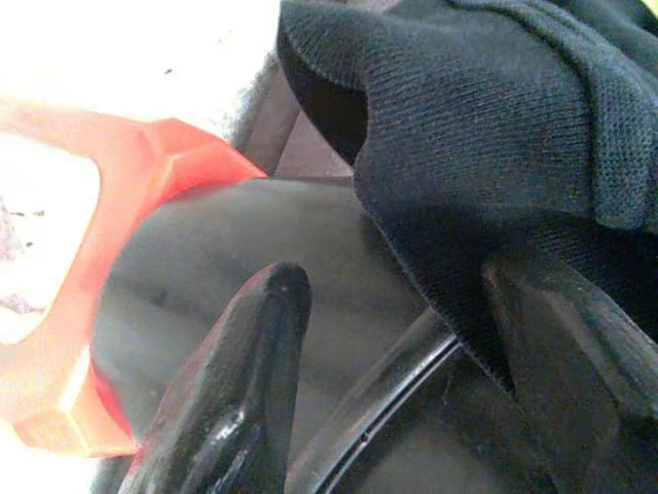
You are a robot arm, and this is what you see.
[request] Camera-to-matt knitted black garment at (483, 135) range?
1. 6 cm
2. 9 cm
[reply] 2
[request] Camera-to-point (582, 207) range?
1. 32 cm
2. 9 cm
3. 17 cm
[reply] 2
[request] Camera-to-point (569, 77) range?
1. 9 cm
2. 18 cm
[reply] 1
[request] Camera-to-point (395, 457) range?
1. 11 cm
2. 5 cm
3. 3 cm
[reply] 1
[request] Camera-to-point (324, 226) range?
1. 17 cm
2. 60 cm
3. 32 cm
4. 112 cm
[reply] 1
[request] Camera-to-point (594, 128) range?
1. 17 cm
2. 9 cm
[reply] 2
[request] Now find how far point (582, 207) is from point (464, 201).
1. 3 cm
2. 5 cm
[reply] 1
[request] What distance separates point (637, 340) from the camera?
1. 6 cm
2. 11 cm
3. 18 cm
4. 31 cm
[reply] 1
